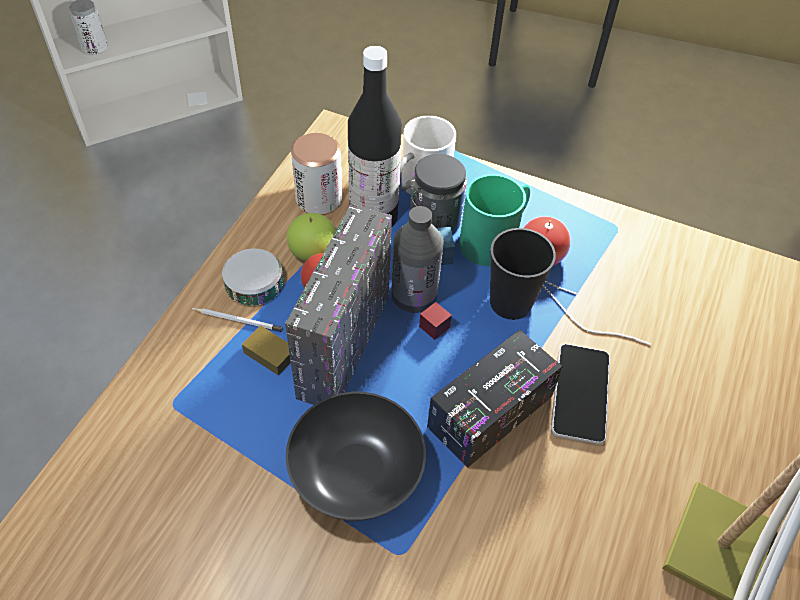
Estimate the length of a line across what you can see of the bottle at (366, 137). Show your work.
Actual span ~ 7.2 cm
Edges: (348, 137), (400, 137)
Span in pixels = 400 - 348 = 52 px
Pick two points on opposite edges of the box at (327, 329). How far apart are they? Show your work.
Actual span ~ 26.4 cm
Edges: (296, 398), (381, 212)
Span in pixels = sqrt((381 - 296)**2 + (398 - 212)**2) = 205 px
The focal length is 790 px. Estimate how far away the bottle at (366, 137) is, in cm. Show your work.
Depth = focal length * actual span / span in pixels = 790 * 7.2 / 52 = 109.4 cm
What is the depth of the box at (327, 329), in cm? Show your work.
Depth = focal length * actual span / span in pixels = 790 * 26.4 / 205 = 101.7 cm
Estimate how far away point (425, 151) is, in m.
1.196
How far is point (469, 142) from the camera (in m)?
2.730
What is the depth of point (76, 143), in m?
2.662
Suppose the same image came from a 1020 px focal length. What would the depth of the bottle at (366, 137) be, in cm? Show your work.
Depth = focal length * actual span / span in pixels = 1020 * 7.2 / 52 = 141.2 cm
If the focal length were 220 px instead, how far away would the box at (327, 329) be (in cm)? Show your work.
Depth = focal length * actual span / span in pixels = 220 * 26.4 / 205 = 28.3 cm
